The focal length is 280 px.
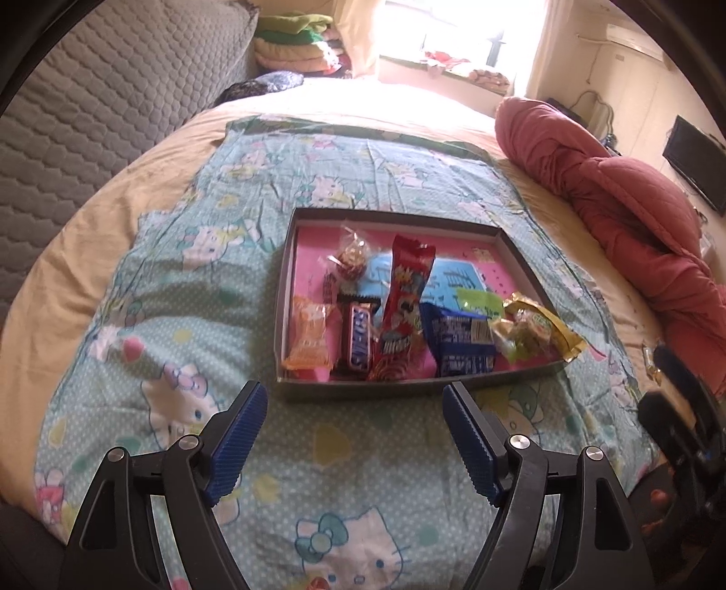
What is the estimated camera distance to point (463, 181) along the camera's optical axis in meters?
0.519

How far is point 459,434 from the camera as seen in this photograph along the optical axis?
93 mm

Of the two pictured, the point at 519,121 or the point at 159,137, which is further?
the point at 519,121

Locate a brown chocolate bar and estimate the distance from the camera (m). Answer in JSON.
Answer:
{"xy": [358, 338], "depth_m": 0.227}

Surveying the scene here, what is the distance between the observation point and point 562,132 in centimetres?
51.0

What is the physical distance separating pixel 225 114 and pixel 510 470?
0.923m

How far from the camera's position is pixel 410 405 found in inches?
8.56

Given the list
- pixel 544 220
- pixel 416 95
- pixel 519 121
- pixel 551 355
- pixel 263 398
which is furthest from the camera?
pixel 416 95

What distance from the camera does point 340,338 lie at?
0.242m

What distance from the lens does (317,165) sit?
452mm

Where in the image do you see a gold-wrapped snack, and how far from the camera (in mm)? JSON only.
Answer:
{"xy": [559, 331], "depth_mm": 238}

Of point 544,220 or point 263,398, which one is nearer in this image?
point 263,398

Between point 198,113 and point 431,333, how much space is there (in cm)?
103.9

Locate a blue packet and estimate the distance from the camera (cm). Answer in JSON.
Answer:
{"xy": [458, 340], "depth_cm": 22.4}

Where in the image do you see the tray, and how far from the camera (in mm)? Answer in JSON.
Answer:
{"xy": [364, 388], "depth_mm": 194}

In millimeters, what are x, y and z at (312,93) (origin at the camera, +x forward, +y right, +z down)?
(901, -190, -914)

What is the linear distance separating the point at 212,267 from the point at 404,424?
0.239 meters

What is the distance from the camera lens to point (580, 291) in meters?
0.365

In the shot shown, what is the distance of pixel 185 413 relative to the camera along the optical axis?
16.4cm

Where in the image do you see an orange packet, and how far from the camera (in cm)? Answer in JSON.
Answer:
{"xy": [310, 336], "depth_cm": 21.6}

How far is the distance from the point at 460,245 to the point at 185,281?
1.137ft

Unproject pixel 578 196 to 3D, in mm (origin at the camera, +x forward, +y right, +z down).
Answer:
(585, 653, -342)

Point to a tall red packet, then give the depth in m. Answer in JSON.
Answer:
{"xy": [404, 300], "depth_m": 0.191}
